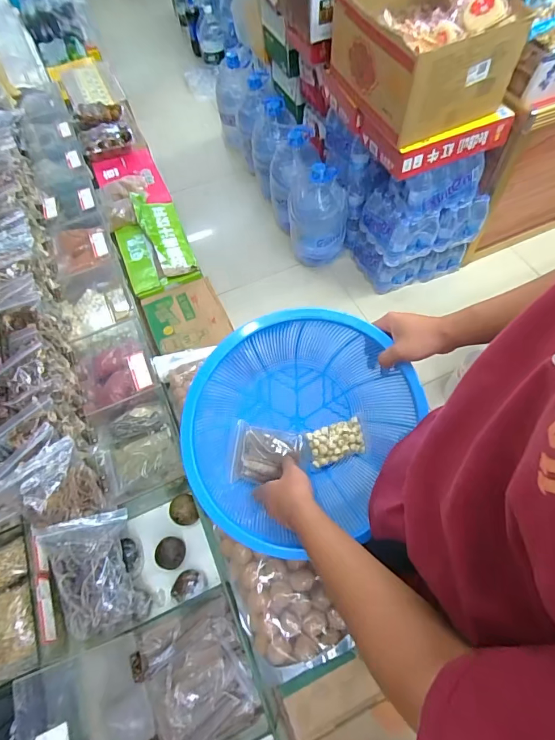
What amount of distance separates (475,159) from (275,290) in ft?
2.88

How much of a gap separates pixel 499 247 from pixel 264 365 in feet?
5.12

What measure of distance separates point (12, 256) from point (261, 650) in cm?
90.1

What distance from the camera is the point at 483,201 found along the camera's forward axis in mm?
1454

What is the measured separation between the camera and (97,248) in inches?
40.65

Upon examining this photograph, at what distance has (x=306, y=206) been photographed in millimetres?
1554

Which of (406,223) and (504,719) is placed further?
(406,223)

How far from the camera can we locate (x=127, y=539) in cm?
75.9

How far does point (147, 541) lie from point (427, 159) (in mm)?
1272

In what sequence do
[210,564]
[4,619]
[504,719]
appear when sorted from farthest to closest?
1. [210,564]
2. [4,619]
3. [504,719]

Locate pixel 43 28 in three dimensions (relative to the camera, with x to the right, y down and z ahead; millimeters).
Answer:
(-1055, -1542, 1831)

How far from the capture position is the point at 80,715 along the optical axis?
0.54 meters

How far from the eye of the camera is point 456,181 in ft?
4.44

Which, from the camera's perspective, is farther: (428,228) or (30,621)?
(428,228)

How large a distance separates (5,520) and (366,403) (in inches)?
23.75

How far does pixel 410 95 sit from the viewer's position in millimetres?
1039

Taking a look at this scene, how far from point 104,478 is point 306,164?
1394 millimetres

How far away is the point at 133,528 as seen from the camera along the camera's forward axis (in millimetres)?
785

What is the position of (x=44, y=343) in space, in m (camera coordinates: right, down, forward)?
(-0.454, -0.053, 0.790)

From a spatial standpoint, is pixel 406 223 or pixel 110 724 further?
pixel 406 223

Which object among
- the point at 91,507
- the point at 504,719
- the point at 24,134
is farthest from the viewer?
the point at 24,134

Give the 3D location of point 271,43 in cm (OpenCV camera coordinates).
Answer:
(-2.4, -131.3, 163.0)

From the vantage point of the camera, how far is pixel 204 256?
8.278 feet
